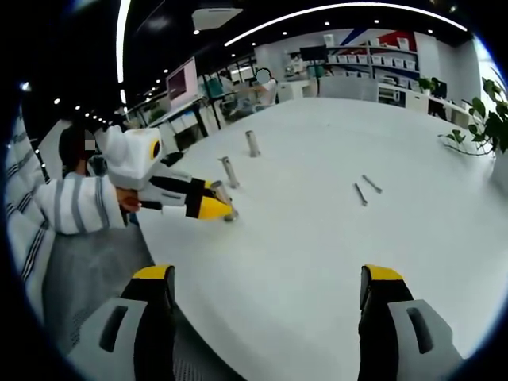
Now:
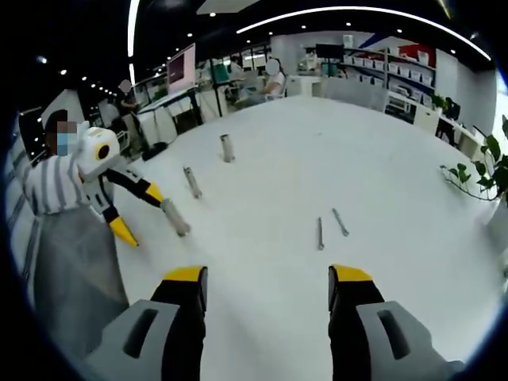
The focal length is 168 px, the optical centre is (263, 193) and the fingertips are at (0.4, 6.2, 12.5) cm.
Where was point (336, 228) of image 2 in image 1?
[371, 188]
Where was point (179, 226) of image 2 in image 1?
[229, 213]
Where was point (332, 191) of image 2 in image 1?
[356, 164]
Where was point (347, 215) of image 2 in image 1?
[375, 178]
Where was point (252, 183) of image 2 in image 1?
[285, 168]
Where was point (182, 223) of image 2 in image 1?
[232, 210]
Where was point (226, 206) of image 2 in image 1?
[267, 189]
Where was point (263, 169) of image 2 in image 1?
[289, 157]
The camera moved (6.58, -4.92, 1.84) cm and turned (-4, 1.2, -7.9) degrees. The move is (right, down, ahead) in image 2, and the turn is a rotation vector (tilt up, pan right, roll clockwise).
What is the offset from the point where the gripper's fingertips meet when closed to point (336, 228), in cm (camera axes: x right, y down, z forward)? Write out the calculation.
Match in image 1: (371, 188)
Lens distortion: noticeable, but triangulation still works here
With the camera's turn undone = (371, 188) rotated by (4, -1.2, 7.9) degrees = (367, 191)
Parallax in y = 191 - 228 = -37 px
Pixels from centre = 191 - 193 = -2 px
Depth = (focal length × move down - pixels from centre × move ahead) / parallax = (168 × (-4.92) - (-2) × 1.84) / (-37) = (-826.56 - (-3.68)) / (-37) = -822.88 / (-37) = 22.2 cm
Right of the camera ≈ 10.6 cm
Down from the camera ≈ 5.1 cm
From the fingertips = (right, down, depth) - fingertips = (10.6, 5.1, 22.2) - (0.4, 6.2, 12.5) = (10.2, -1.1, 9.7) cm
Would closing now pinch that exact spot? no
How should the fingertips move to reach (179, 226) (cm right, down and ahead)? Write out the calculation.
Match in image 1: (229, 213)
Lens distortion: too large to triangulate
Estimated depth ≈ 22.3 cm
Right of the camera ≈ -12.3 cm
Down from the camera ≈ 4.9 cm
From the fingertips = (right, down, depth) - fingertips = (-12.3, 4.9, 22.3) - (0.4, 6.2, 12.5) = (-12.7, -1.3, 9.8) cm
Would closing now pinch that exact spot? no
